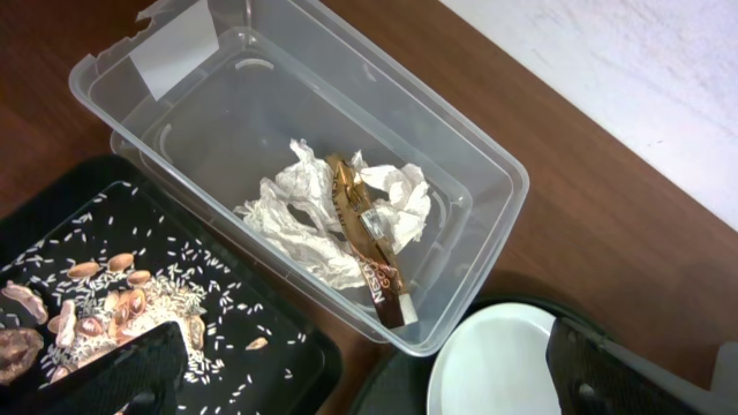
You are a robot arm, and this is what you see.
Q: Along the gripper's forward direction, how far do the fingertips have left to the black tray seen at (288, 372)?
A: Approx. 15.8 cm.
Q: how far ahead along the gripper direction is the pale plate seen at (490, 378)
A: 18.5 cm.
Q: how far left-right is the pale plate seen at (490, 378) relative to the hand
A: Roughly 11.9 cm to the right.
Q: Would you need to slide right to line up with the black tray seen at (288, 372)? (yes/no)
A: no
